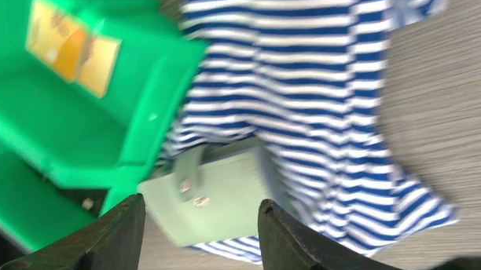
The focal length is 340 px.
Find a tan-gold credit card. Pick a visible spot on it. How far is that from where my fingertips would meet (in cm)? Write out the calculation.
Where the fingertips would meet: at (199, 205), depth ≈ 14.9 cm
Tan-gold credit card: at (56, 34), depth ≈ 27.3 cm
Forward = object depth - fingertip depth = 27.3 - 14.9 = 12.4 cm
Right of the fingertips ≈ -11.8 cm
Down from the fingertips ≈ -12.3 cm
Distance = √(forward² + right² + down²) = √(12.4² + (-11.8)² + (-12.3)²) = 21.1 cm
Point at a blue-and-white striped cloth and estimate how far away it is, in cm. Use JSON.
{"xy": [295, 26], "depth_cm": 18.1}
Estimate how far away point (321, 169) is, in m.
0.221
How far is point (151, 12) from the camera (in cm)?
22.7
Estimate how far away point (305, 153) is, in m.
0.220
